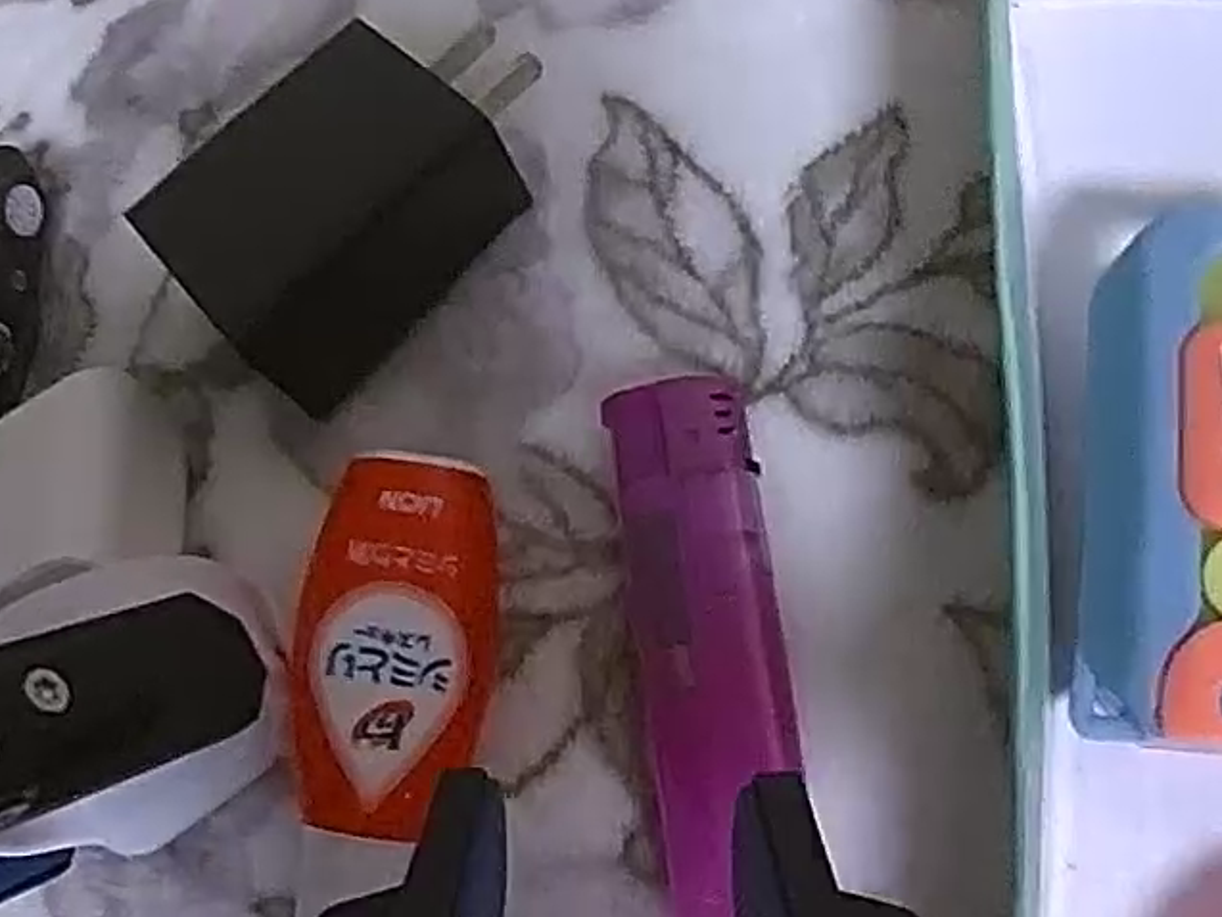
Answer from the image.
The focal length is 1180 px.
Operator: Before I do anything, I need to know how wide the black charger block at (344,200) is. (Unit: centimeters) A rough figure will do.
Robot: 5 cm
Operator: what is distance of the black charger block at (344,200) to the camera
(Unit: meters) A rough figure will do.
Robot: 0.16 m
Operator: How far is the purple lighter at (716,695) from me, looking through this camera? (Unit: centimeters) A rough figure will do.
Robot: 15 cm
